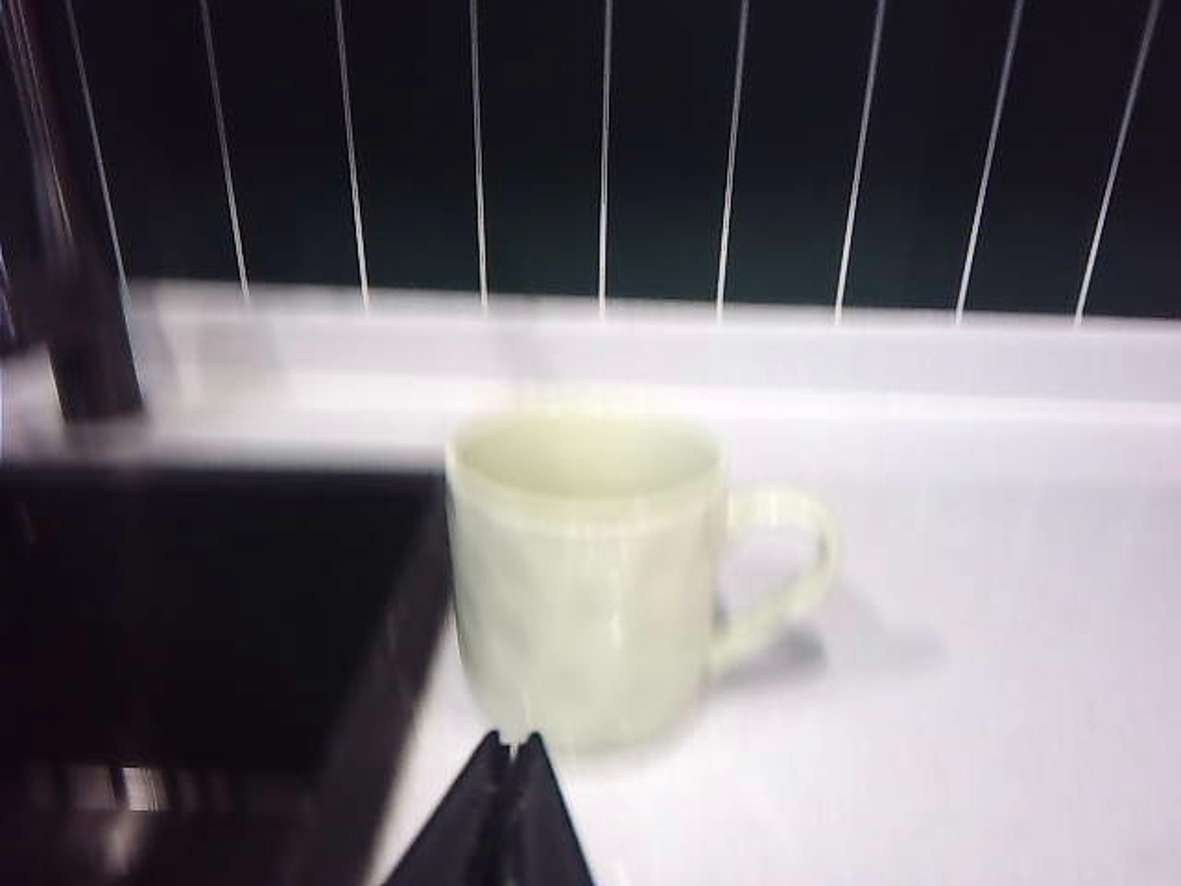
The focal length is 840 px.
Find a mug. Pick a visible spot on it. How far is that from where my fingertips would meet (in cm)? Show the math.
Where the fingertips would meet: at (522, 767), depth ~ 9.6 cm
Mug: at (593, 517), depth ~ 23.6 cm
Forward = object depth - fingertip depth = 23.6 - 9.6 = 14.0 cm
Right of the fingertips ~ 0.7 cm
Down from the fingertips ~ -1.5 cm
Distance = sqrt(forward**2 + right**2 + down**2) = sqrt(14.0**2 + 0.7**2 + (-1.5)**2) = 14.1 cm
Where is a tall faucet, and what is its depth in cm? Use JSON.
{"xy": [63, 305], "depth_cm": 45.1}
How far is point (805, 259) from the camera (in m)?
0.540
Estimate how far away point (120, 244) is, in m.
0.544
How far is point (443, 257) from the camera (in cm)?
54.1
